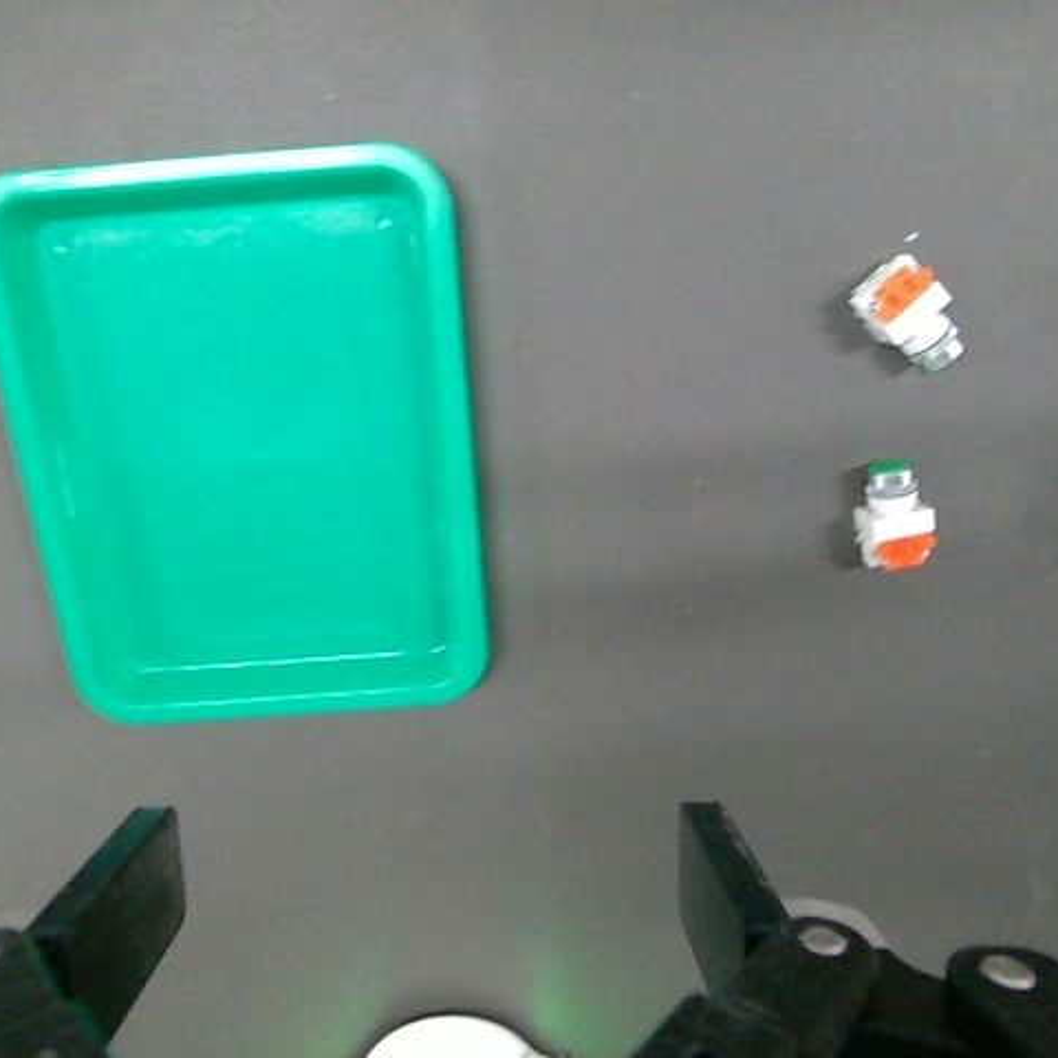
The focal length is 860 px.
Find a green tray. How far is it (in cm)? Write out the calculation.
Location: (228, 347)
Edges: (204, 159), (249, 715)
Size in pixels = √((249 − 204)² + (715 − 159)²) = 558 px
Real size ≈ 33.1 cm
Distance = focal length × real size ÷ size in pixels = 860 × 33.1 ÷ 558 = 51.0 cm
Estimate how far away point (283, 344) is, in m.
0.504
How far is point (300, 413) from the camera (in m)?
0.517
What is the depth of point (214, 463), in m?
0.526
